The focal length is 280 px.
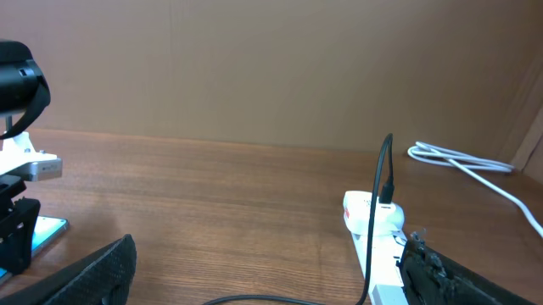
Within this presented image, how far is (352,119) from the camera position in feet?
2.030

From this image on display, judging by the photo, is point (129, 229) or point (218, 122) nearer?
point (129, 229)

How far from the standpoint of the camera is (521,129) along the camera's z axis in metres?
0.616

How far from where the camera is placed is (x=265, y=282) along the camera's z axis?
0.993 ft

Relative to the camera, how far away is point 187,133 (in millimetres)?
645

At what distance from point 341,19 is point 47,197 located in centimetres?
59.1

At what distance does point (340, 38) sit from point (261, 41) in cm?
15.8

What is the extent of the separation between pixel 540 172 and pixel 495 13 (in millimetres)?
346

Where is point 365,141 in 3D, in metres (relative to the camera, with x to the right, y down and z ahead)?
(0.225, -0.025, 0.642)

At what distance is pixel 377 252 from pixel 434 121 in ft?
1.404

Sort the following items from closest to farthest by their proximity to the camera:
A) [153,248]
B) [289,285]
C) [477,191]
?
1. [289,285]
2. [153,248]
3. [477,191]

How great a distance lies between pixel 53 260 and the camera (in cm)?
31.1

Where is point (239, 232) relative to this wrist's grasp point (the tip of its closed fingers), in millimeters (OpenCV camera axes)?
(-39, 74, 277)

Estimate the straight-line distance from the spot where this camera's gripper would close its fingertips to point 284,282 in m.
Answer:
0.237

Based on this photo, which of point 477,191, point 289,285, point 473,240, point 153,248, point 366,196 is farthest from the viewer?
point 477,191

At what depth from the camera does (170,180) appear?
0.478m

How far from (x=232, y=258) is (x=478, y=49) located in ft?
2.014

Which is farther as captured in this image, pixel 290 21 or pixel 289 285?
pixel 290 21

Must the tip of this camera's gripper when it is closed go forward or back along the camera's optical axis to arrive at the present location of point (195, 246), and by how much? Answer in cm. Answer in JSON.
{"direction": "forward", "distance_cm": 25.0}

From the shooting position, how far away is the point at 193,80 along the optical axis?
1.940ft

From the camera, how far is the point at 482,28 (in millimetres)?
531

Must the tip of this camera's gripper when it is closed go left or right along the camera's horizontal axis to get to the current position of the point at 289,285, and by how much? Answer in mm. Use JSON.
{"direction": "right", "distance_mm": 23}

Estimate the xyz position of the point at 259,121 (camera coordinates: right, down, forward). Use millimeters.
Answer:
(-22, -69, 628)

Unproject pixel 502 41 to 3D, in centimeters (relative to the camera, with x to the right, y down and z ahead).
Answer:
(46.3, -22.0, 53.9)

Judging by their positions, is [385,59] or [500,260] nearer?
[500,260]

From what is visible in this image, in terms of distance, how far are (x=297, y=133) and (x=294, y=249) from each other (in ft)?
1.097

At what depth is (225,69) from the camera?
58.0 centimetres
